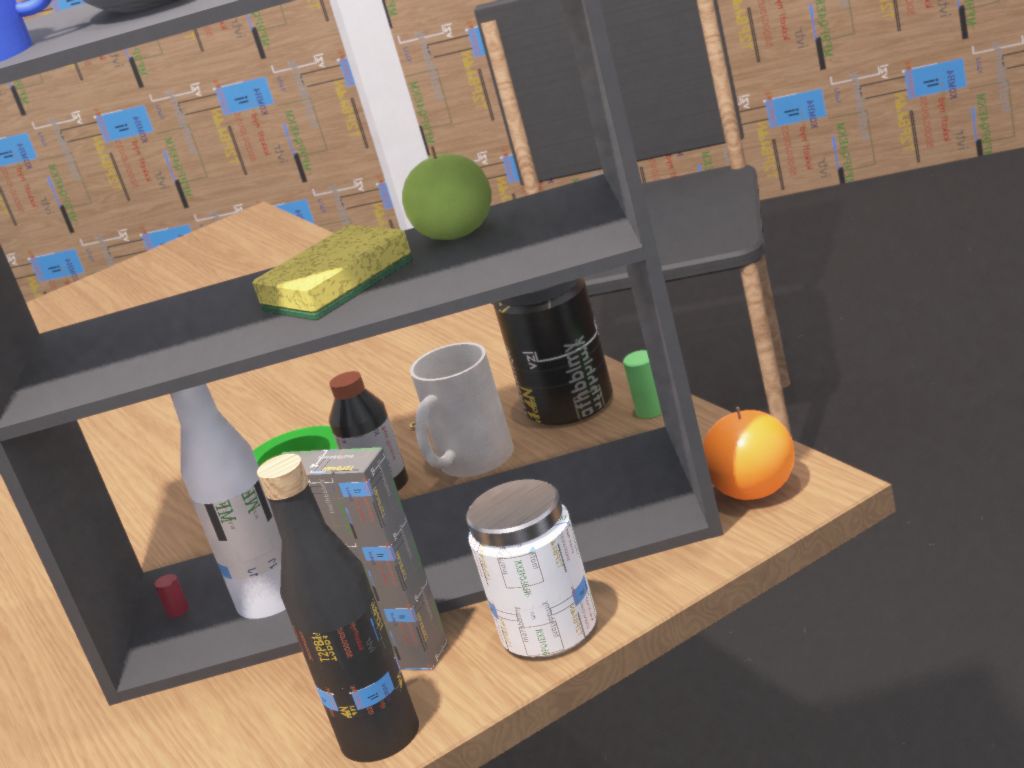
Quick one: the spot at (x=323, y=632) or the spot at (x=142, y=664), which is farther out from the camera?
The more distant is the spot at (x=142, y=664).
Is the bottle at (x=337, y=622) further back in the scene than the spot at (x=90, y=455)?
No.
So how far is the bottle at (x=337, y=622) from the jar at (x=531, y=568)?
The distance is about 151 mm.
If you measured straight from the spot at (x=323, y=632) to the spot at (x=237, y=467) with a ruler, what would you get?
~230 mm
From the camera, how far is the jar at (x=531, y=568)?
Its depth is about 1100 mm.
